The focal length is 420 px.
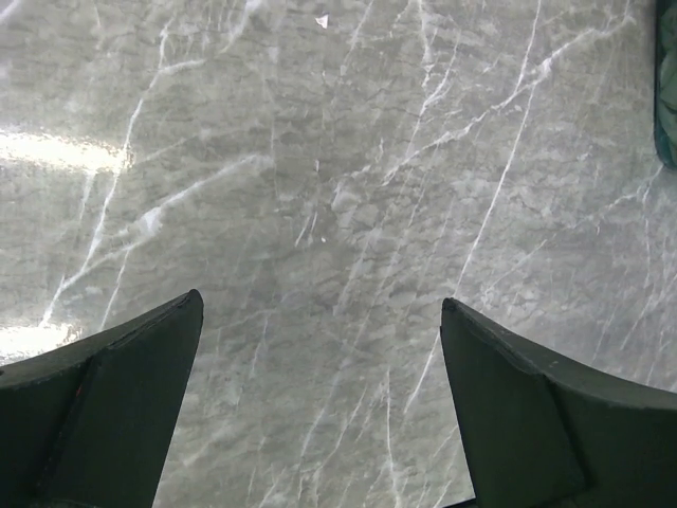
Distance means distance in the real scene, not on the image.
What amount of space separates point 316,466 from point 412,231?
0.209 metres

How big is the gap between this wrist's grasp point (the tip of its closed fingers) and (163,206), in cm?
16.7

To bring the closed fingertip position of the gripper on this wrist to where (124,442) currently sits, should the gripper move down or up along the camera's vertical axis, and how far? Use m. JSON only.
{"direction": "down", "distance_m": 0.026}

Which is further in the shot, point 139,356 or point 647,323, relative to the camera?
point 647,323

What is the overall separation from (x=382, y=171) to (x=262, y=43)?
0.128 metres

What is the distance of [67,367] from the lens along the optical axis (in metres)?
0.079

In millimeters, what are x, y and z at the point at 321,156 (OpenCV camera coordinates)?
(-12, -75, 309)

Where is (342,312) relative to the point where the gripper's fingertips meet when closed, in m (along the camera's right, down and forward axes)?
(0.010, 0.027, 0.182)

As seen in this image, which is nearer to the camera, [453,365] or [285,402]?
[453,365]

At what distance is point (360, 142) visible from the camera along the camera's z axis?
32.2 centimetres

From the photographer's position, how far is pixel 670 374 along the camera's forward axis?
547 mm

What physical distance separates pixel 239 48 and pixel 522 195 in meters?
0.286

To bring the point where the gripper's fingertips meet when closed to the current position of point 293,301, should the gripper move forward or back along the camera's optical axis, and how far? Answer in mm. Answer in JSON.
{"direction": "forward", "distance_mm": 163}

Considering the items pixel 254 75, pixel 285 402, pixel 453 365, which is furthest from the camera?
pixel 285 402

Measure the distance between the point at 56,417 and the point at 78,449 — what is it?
0.011 metres

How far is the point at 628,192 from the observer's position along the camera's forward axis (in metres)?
0.471

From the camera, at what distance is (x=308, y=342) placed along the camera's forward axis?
32.1 centimetres

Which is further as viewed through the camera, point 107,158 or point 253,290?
point 253,290

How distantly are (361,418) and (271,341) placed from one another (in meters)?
0.109

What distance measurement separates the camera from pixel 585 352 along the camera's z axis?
18.38 inches

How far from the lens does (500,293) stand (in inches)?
15.79

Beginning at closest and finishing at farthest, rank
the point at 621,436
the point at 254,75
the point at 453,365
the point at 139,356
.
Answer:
the point at 621,436
the point at 139,356
the point at 453,365
the point at 254,75

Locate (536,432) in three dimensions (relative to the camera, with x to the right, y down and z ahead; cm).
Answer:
(3.8, 3.4, 7.8)

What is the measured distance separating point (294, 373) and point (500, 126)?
0.286 metres

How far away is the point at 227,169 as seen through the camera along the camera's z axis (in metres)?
0.283

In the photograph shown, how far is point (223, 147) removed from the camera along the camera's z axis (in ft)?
0.918

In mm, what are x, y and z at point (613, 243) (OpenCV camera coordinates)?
(315, -15, 468)
